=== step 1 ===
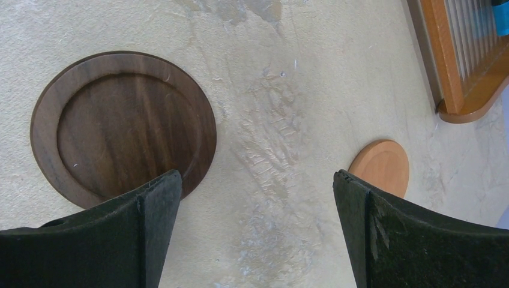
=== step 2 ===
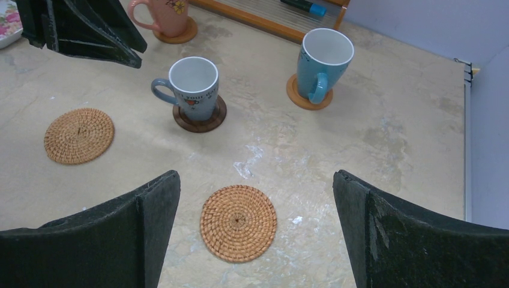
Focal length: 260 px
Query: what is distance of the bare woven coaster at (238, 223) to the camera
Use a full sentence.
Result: The distance from the camera to the bare woven coaster at (238, 223) comes out to 361 mm.
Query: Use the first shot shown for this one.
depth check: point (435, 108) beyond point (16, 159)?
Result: Yep.
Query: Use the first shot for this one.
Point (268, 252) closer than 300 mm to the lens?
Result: Yep.
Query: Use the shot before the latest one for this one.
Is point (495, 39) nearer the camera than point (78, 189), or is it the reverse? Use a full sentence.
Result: Between point (495, 39) and point (78, 189), the one closer to the camera is point (78, 189).
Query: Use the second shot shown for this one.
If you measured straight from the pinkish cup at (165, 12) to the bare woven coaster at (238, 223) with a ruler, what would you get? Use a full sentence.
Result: Going straight from the pinkish cup at (165, 12) to the bare woven coaster at (238, 223) covers 385 mm.
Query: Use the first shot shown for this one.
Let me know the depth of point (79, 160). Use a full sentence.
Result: The depth of point (79, 160) is 130 mm.
